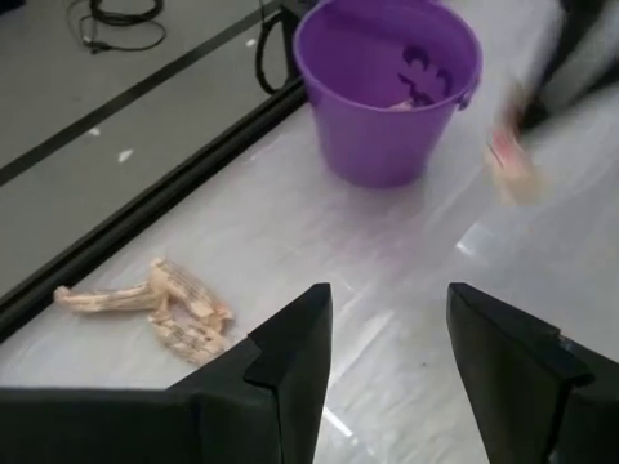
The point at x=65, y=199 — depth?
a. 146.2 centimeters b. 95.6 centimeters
a
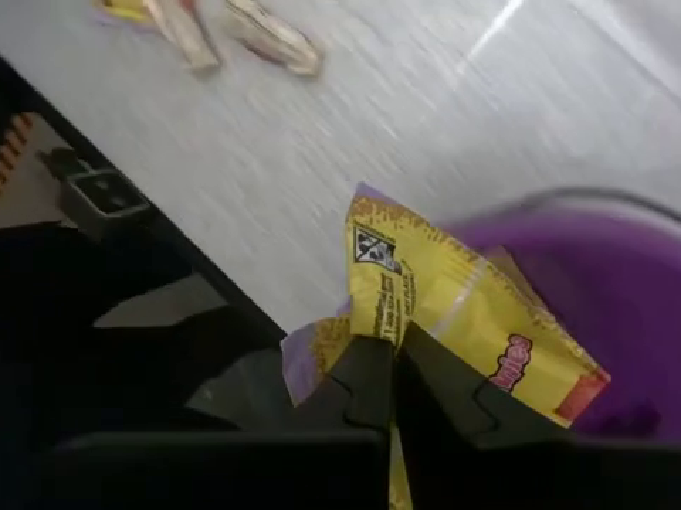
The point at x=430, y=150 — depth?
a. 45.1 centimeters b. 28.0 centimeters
b
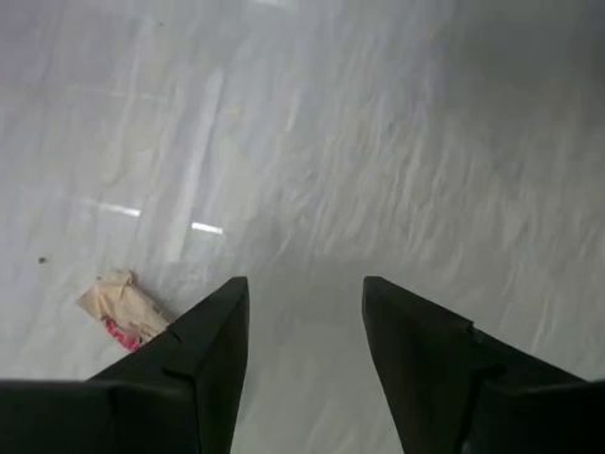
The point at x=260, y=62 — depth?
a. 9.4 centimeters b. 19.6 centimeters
b
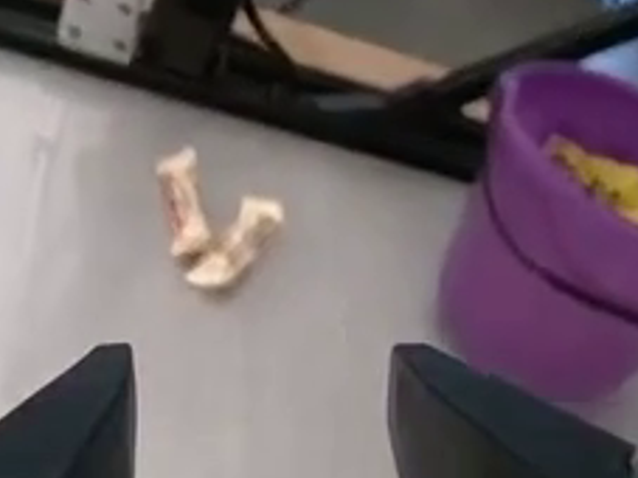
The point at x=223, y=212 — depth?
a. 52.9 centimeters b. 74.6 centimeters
a
